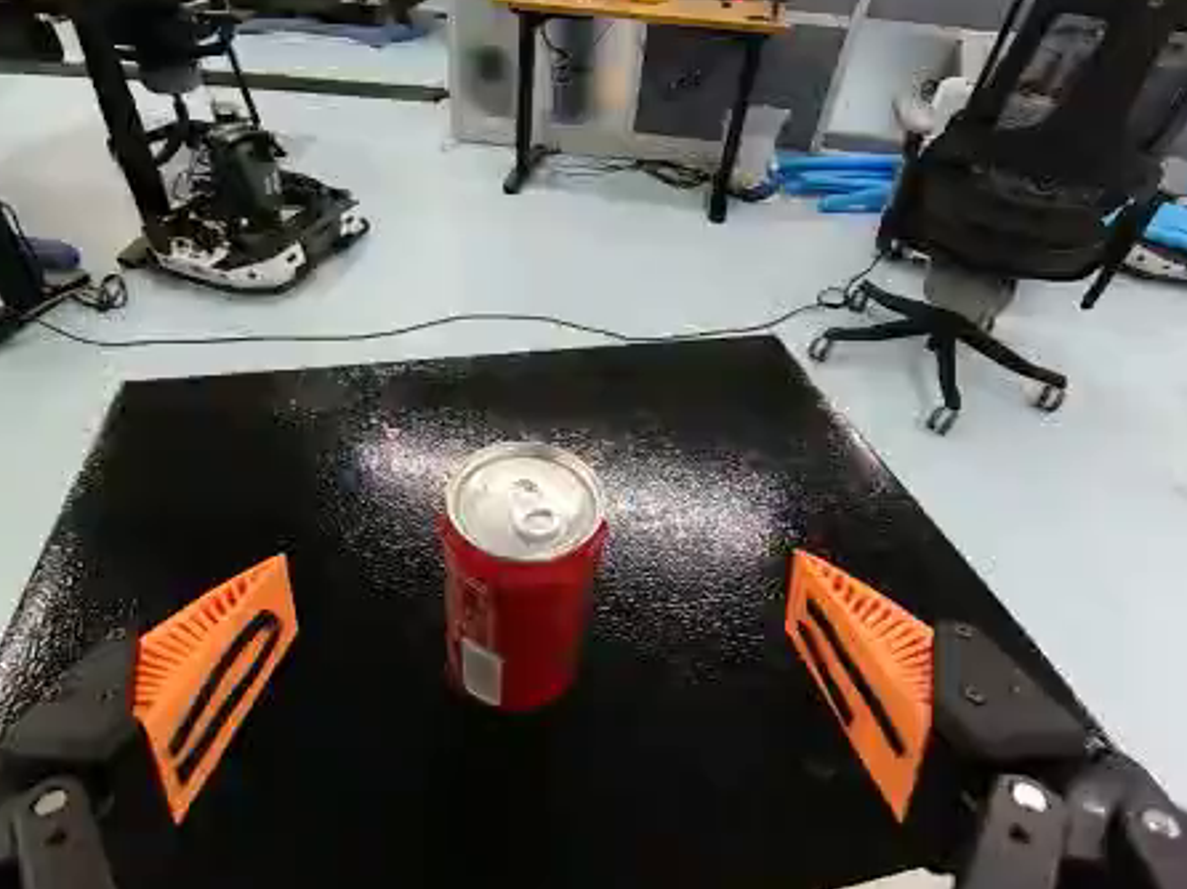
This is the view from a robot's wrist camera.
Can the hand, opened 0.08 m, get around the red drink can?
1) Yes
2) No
1
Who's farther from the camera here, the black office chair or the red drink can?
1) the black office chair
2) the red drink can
1
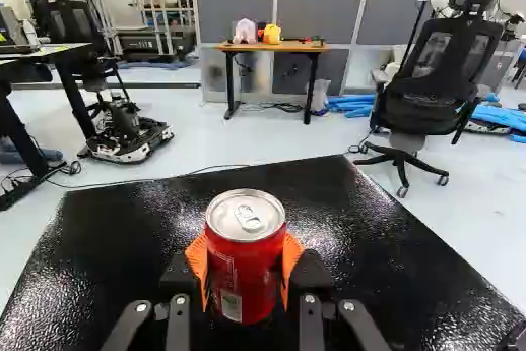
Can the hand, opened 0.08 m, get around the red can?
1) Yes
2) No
1
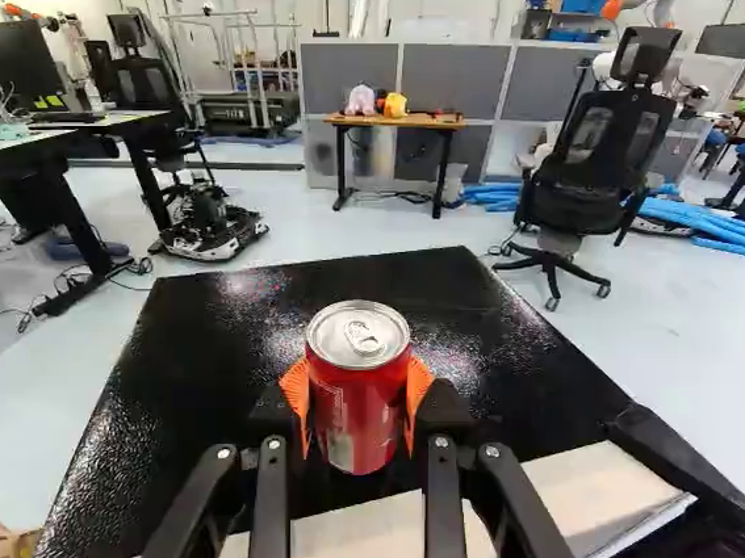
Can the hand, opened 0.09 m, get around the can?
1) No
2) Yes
2
